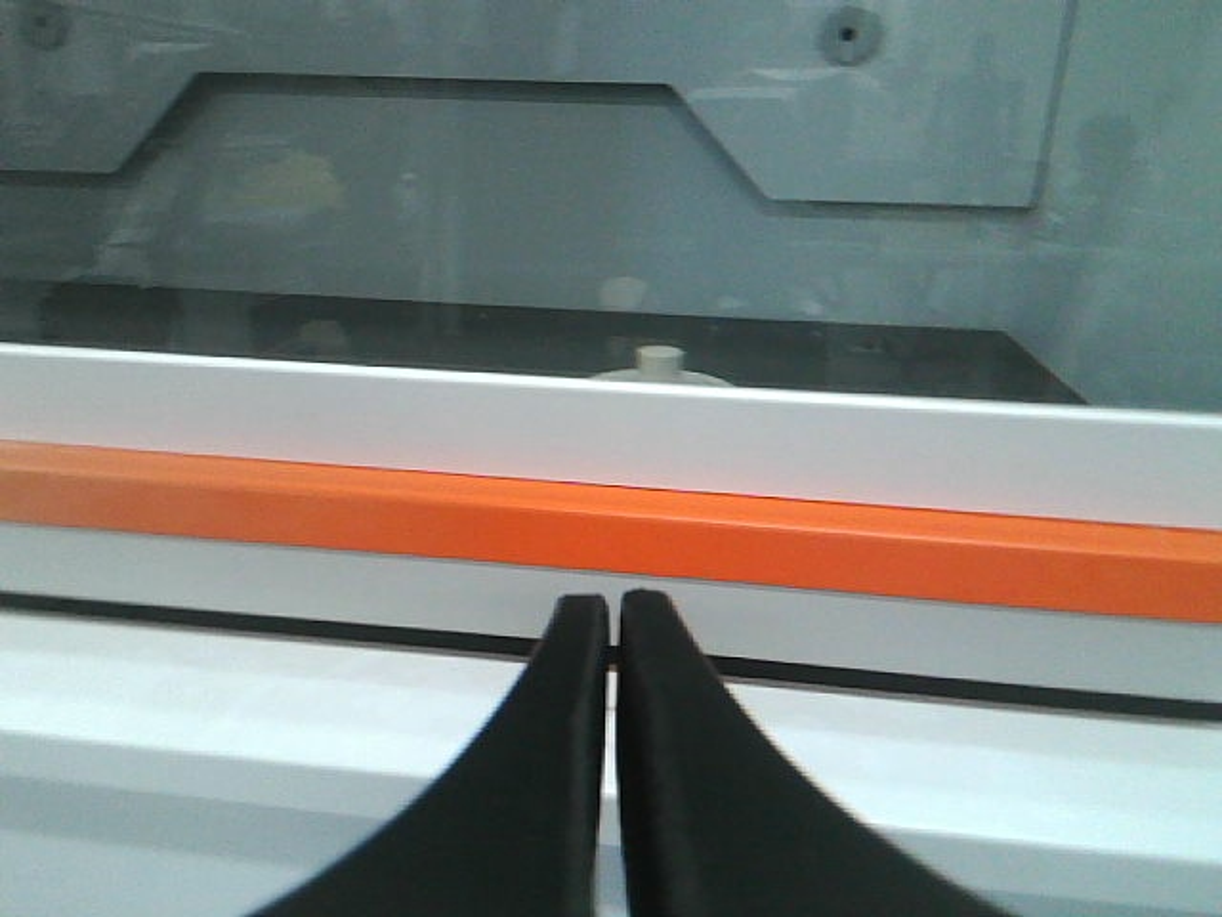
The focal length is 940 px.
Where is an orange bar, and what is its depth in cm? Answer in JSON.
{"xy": [1148, 572], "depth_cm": 30.1}
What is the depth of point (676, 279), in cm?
95.1
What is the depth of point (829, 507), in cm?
33.0
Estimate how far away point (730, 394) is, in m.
0.315
